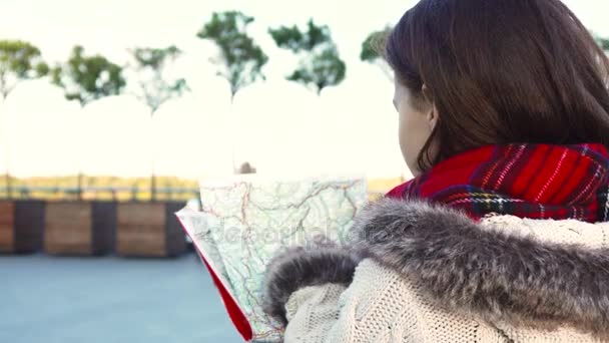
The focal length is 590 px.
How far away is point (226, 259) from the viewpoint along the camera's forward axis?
1052mm

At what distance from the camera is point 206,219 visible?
1084mm

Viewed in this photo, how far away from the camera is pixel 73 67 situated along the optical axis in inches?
412

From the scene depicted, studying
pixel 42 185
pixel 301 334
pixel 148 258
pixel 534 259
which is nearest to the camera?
pixel 534 259

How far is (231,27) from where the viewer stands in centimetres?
1002

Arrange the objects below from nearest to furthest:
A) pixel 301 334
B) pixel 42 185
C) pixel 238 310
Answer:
pixel 301 334 → pixel 238 310 → pixel 42 185

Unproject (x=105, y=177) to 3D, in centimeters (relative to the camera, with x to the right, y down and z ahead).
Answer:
(-331, 9, 979)

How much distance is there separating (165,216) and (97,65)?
4035 millimetres

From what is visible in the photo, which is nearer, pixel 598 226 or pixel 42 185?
pixel 598 226

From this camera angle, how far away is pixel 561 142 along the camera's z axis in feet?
2.74

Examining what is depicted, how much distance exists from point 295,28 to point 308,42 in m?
0.30

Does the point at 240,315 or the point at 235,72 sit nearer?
the point at 240,315

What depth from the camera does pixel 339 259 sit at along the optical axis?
97 cm

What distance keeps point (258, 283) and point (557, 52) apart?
2.05 ft

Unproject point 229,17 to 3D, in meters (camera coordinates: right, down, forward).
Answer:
(-1.27, -2.61, 9.99)

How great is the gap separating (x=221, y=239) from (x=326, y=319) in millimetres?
290

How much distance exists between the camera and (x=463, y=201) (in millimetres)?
749

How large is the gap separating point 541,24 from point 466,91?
15cm

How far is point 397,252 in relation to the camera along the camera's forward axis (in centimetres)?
72

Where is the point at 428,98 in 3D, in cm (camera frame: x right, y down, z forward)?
(17, -10, 83)

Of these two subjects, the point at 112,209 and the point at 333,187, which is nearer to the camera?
the point at 333,187

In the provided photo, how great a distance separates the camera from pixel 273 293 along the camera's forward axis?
99cm

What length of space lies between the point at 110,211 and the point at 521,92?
833cm
